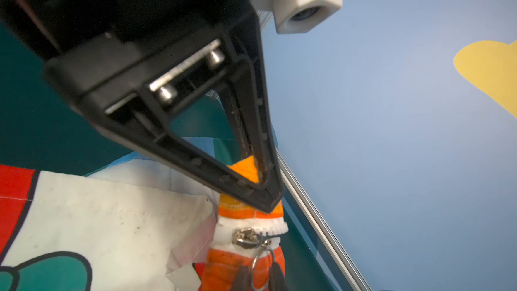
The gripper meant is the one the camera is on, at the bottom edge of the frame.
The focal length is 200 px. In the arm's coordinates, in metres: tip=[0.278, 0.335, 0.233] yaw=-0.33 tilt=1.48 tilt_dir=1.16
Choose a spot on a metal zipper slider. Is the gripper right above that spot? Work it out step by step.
Metal zipper slider: pixel (245, 236)
Spot straight below the gripper: (253, 274)
Error right in the image ~ -0.011 m
Error up in the image ~ 0.010 m
Image right, in the arm's axes = (cos(yaw), sin(yaw)) = (cos(-0.33), sin(-0.33)) = (0.946, -0.324)
Image up, in the arm's axes = (-sin(yaw), cos(yaw)) = (0.324, 0.946)
Move = error right * image right + error up * image up = -0.011 * (0.946, -0.324) + 0.010 * (0.324, 0.946) = (-0.007, 0.013) m
Target = tip + move = (0.278, 0.335) + (-0.007, 0.013) = (0.271, 0.348) m
Distance to move = sqrt((-0.007)**2 + 0.013**2) = 0.015 m
Lined up (within 0.02 m)? 0.015 < 0.02, so yes
